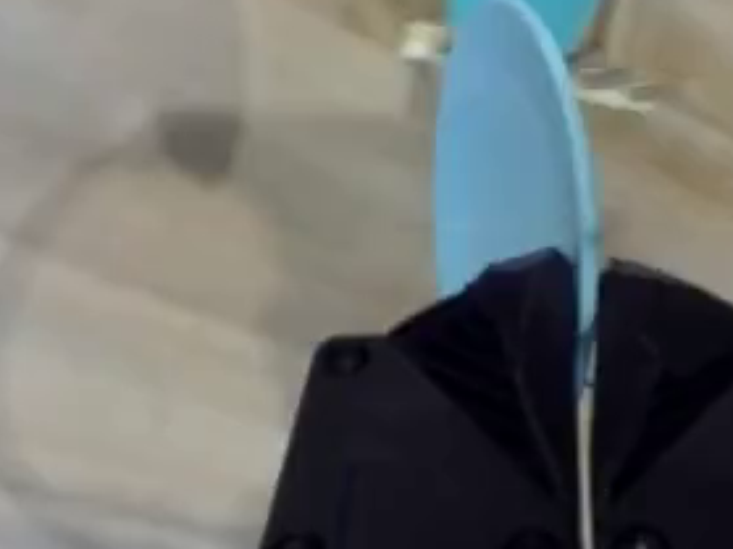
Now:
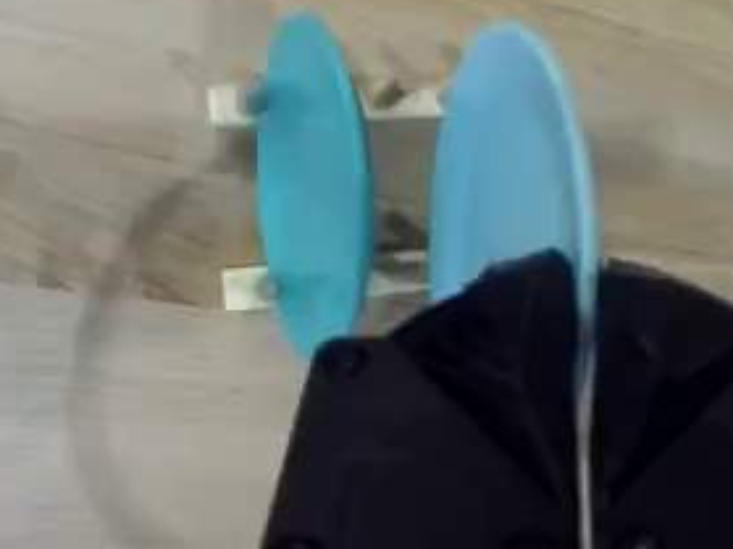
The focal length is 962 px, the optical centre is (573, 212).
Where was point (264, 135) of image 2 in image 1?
out of view
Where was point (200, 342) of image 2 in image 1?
[370, 77]
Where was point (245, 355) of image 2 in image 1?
[408, 103]
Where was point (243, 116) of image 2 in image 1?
out of view
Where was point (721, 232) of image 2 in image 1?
out of view
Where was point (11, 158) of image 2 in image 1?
out of view
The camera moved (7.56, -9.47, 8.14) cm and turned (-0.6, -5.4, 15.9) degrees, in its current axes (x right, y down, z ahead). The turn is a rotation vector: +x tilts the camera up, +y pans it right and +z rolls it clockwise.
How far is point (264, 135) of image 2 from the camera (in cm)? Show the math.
Same point in image 1: out of view, so can't triangulate
Estimated depth ~ 34.9 cm
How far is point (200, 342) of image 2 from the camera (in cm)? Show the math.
Same point in image 1: (370, 77)
Lens distortion: small
Corrected for the turn = (370, 77) rotated by (0.6, 5.4, -15.9) degrees = (432, 117)
Disparity in x = 432 - 200 = 232 px
Pixels from centre = 432 - 573 = -141 px
Depth = (focal length * move right - pixels from centre * move ahead) / disparity = (962 * 7.56 - (-141) * 8.14) / 232 = (7272.72 - (-1147.74)) / 232 = 8420.46 / 232 = 36.3 cm
